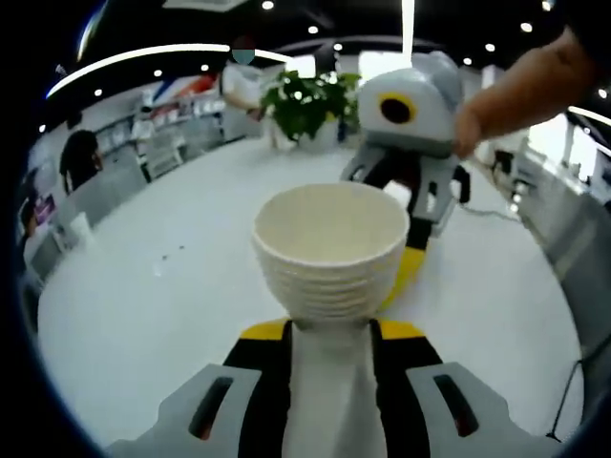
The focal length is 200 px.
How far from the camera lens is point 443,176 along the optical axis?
14.7 centimetres

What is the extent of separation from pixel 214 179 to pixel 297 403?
54.9 centimetres

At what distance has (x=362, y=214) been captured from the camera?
0.119 m

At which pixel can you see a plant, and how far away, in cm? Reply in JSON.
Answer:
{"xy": [307, 103], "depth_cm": 49.9}

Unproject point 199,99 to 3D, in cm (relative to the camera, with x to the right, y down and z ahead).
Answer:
(-316.7, -336.6, 349.1)

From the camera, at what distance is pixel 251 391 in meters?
0.051

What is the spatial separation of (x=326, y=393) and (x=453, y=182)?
513 mm

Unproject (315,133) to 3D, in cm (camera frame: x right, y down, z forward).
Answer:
(-3.2, -31.5, 57.8)

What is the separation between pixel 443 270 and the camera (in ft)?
0.688

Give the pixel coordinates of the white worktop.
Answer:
(143,286)

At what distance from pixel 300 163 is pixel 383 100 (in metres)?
0.431

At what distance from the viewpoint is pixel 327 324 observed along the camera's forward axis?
9.5 cm

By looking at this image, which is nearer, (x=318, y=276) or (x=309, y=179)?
(x=318, y=276)

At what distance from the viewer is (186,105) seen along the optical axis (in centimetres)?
268.4

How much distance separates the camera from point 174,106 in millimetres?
2875

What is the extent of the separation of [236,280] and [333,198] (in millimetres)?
155

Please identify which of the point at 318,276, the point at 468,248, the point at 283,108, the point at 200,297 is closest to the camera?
the point at 318,276

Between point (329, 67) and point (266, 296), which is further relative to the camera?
point (329, 67)

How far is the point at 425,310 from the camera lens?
0.170 meters
